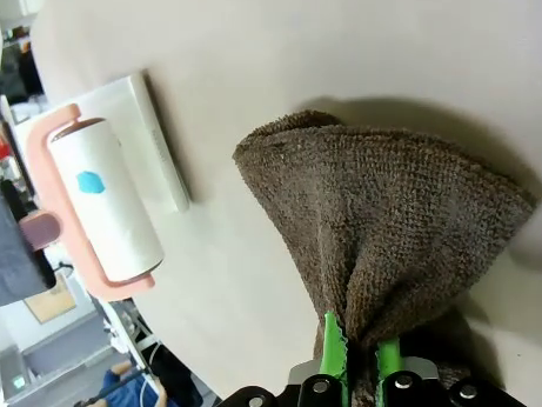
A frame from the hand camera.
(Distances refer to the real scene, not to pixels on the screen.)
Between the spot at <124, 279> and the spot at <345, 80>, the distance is 0.198 m.
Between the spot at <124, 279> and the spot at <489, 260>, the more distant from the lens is the spot at <124, 279>.
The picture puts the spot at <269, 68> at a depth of 0.179 m.
